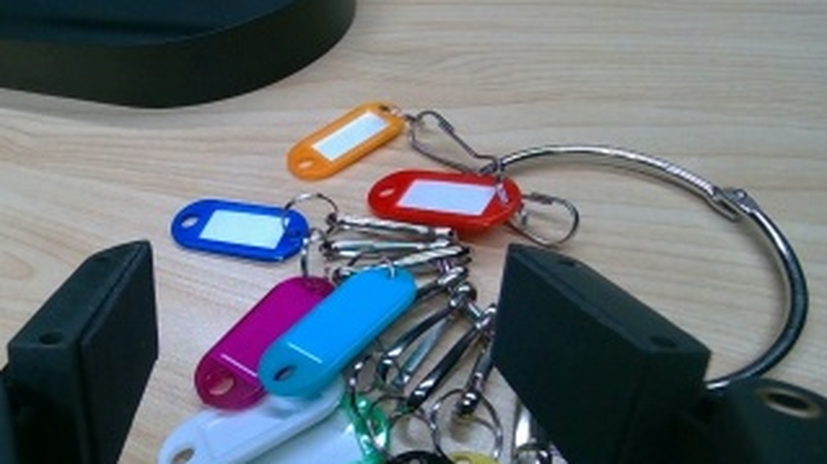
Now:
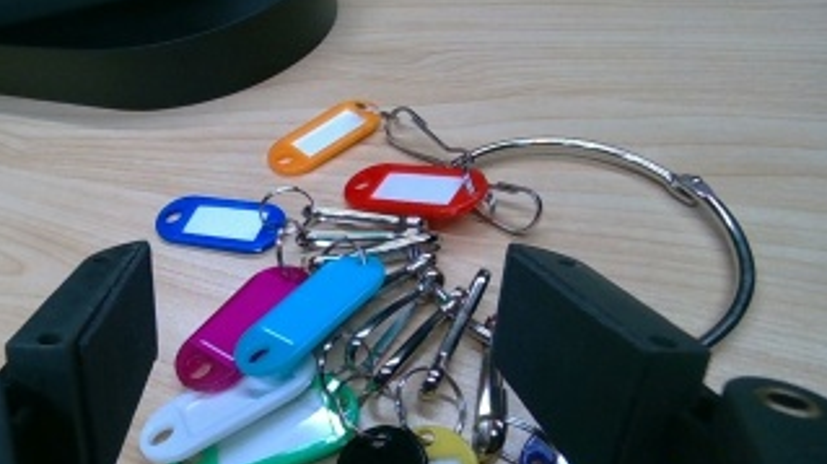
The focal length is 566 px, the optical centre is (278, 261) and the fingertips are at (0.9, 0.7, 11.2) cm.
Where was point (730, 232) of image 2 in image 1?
[779, 250]
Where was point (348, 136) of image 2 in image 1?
[371, 139]
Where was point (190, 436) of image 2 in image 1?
[213, 458]
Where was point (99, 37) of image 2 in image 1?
[109, 31]
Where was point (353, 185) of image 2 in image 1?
[378, 191]
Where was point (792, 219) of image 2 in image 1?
out of view
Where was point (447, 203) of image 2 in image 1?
[479, 214]
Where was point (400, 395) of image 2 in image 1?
[435, 418]
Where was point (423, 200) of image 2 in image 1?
[453, 210]
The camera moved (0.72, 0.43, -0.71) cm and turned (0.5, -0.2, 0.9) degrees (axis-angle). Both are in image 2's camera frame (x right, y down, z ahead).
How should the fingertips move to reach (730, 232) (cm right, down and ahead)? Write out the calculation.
Match in image 1: (779, 250)
Lens distortion: small
With the camera's turn undone = (779, 250) rotated by (-0.5, 0.2, -0.9) degrees = (782, 247)
Disparity in x = 782 - 730 = 52 px
Pixels from centre = 782 - 278 = 504 px
Depth = (focal length · move right - pixels from centre · move ahead) / disparity = (566 · 0.72 - 504 · (-0.71)) / 52 = (407.52 - (-357.84)) / 52 = 765.36 / 52 = 14.7 cm
Right of the camera ≈ 11.9 cm
Down from the camera ≈ -0.8 cm
From the fingertips = (right, down, depth) - fingertips = (11.9, -0.8, 14.7) - (0.9, 0.7, 11.2) = (11.0, -1.5, 3.5) cm
Would closing now pinch that exact spot? no
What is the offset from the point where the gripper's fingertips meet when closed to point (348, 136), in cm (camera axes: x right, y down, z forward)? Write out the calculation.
Match in image 1: (371, 139)
Lens distortion: small
With the camera's turn undone = (371, 139) rotated by (-0.5, 0.2, -0.9) degrees = (371, 143)
Disparity in x = 371 - 348 = 23 px
Pixels from centre = 371 - 278 = 93 px
Depth = (focal length · move right - pixels from centre · move ahead) / disparity = (566 · 0.72 - 93 · (-0.71)) / 23 = (407.52 - (-66.03)) / 23 = 473.55 / 23 = 20.6 cm
Right of the camera = (x - centre x) · depth / focal length = (348 - 278) · 20.6 / 566 = 2.5 cm
Down from the camera = (y - centre y) · depth / focal length = (136 - 261) · 20.6 / 566 = -4.5 cm
From the fingertips = (right, down, depth) - fingertips = (2.5, -4.5, 20.6) - (0.9, 0.7, 11.2) = (1.6, -5.2, 9.4) cm
Would closing now pinch that exact spot? no
